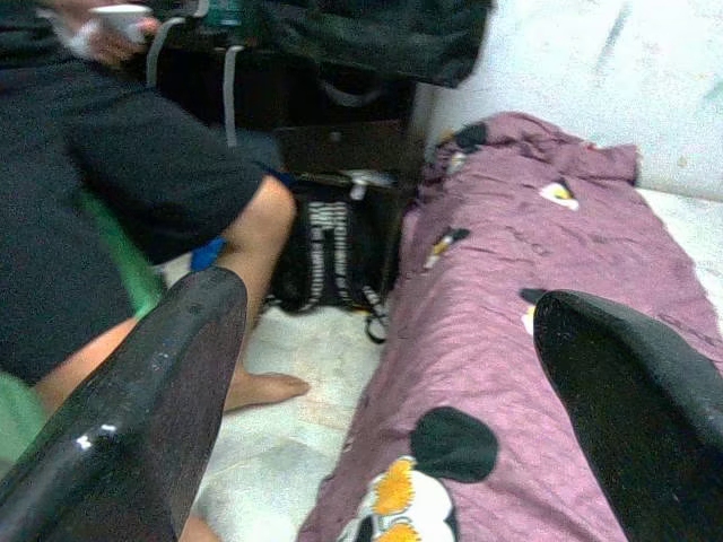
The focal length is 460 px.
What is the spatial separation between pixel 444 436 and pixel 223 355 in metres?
0.44

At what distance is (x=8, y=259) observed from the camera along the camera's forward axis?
447mm

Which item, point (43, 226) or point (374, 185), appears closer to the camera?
point (43, 226)

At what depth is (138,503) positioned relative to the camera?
59 millimetres

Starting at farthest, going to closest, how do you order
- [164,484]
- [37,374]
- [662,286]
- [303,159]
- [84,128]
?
[303,159] → [662,286] → [84,128] → [37,374] → [164,484]

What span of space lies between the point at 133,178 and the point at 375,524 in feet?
1.76

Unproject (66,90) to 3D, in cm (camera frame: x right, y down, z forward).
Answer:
(-38.4, -23.4, 58.3)

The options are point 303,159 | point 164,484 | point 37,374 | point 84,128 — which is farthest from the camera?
point 303,159

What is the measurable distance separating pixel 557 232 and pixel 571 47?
544mm

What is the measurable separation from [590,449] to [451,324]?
0.57 m

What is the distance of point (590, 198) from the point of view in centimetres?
100.2

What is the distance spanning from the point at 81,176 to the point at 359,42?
53.3 centimetres

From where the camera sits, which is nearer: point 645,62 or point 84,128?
point 84,128

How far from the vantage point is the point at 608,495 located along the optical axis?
0.251 ft

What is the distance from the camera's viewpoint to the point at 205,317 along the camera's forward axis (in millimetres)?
76

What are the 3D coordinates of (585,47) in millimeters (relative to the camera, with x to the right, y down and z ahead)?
(537, -548, 1104)

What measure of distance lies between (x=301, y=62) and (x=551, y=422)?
775 mm

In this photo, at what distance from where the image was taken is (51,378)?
440 mm

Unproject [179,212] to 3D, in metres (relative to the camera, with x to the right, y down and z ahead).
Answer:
(-0.277, -0.089, 0.677)

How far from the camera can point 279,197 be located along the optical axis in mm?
771

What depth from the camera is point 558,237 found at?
0.86 meters

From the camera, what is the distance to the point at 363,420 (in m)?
0.78

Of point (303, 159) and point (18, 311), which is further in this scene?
point (303, 159)
